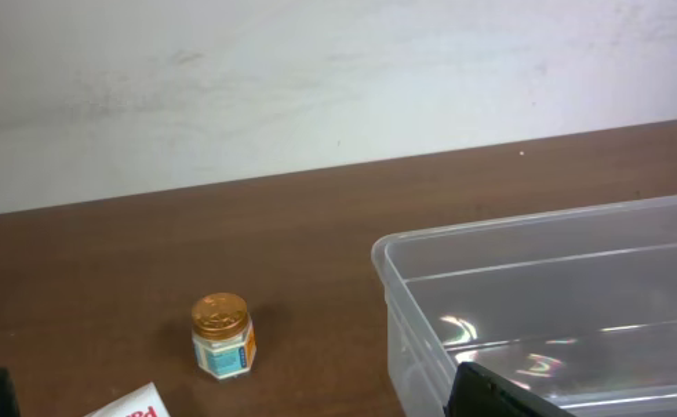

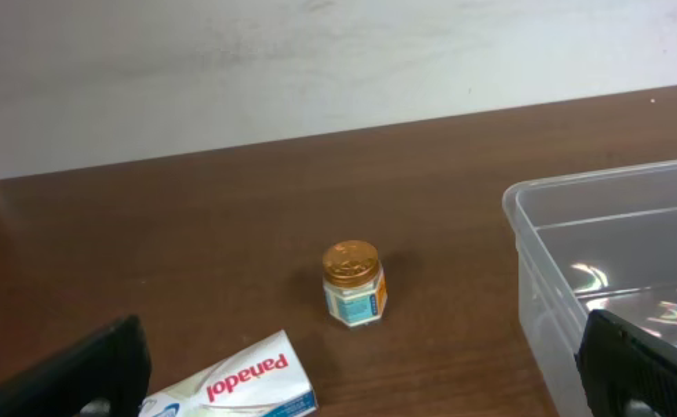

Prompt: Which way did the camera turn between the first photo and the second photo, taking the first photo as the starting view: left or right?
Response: left

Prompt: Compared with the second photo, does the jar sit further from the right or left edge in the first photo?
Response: right

